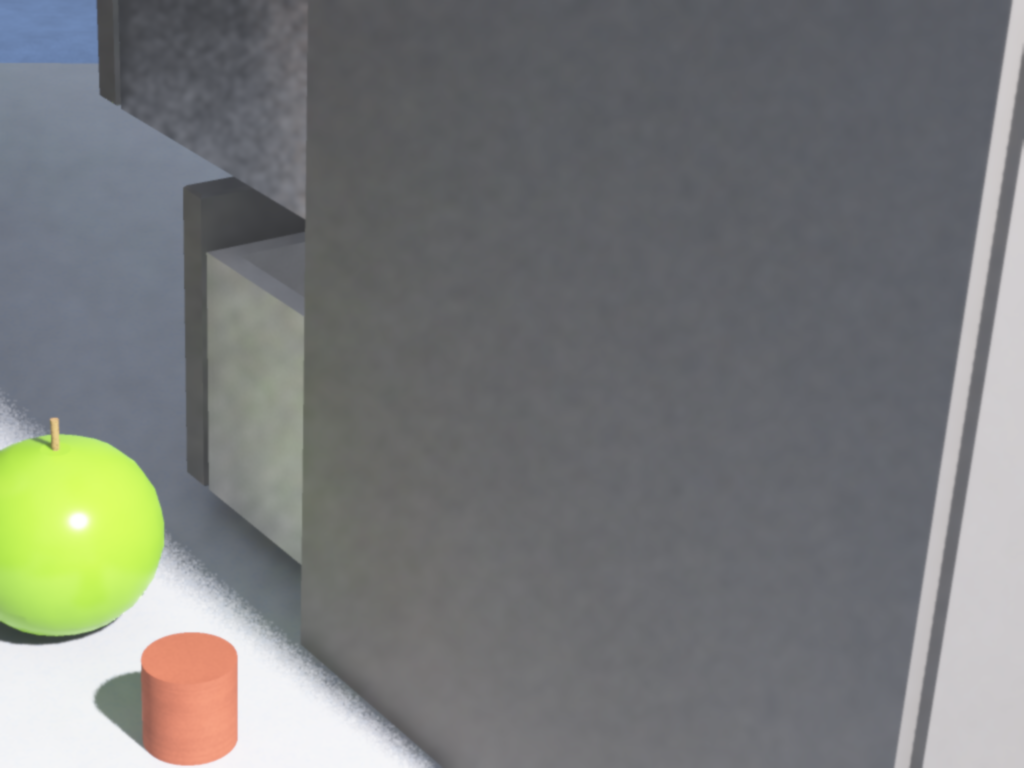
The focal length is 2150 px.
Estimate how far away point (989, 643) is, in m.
0.46
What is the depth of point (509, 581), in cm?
57.2
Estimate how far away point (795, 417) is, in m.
0.47
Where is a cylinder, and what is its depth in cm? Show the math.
Position in the image: (189, 698)
Edges: (142, 699), (237, 699)
Apparent size = 237 - 142 = 95 px
Physical size ~ 2.7 cm
Distance = focal length * physical size / apparent size = 2150 * 2.7 / 95 = 61.1 cm
